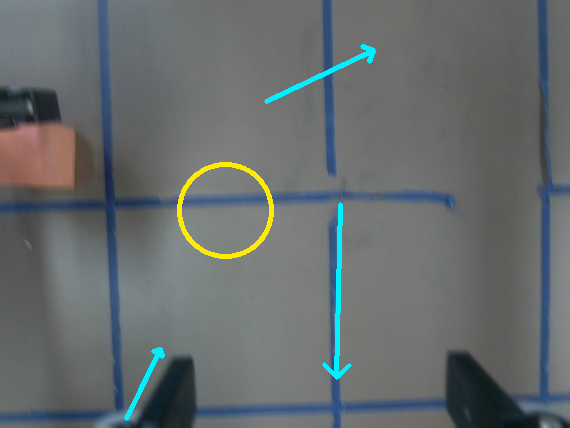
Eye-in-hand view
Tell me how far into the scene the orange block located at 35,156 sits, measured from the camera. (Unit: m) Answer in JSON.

{"result_m": 0.391}

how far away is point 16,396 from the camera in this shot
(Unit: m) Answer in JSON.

{"result_m": 0.464}

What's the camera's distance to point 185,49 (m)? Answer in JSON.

{"result_m": 0.447}

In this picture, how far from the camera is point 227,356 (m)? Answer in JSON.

{"result_m": 0.465}

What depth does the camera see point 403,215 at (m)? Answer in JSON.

{"result_m": 0.459}

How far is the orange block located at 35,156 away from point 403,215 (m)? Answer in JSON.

{"result_m": 0.378}

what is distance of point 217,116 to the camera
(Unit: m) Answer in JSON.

{"result_m": 0.451}

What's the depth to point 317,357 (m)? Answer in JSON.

{"result_m": 0.466}

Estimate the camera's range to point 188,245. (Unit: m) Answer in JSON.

{"result_m": 0.458}

